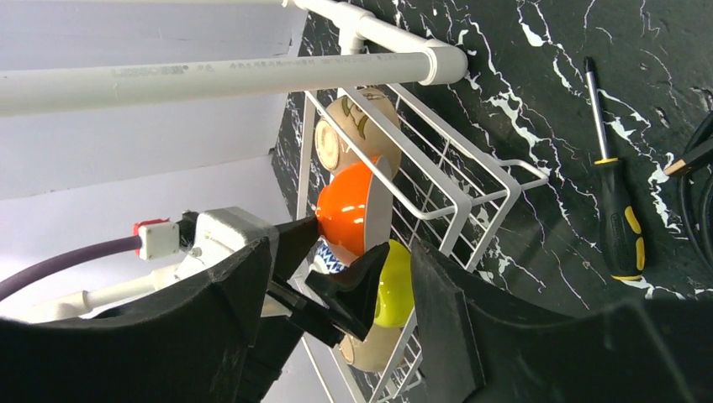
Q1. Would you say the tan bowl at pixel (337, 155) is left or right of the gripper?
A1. left

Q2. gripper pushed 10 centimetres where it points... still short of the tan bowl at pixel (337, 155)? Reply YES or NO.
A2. YES

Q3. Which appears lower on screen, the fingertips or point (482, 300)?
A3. point (482, 300)

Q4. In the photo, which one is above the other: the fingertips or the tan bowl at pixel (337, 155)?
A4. the tan bowl at pixel (337, 155)

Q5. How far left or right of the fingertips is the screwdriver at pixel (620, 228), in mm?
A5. right: 186 millimetres

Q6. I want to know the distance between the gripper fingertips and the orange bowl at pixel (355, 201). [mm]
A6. around 155 millimetres

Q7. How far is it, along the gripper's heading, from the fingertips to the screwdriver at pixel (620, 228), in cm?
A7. around 5.9 centimetres

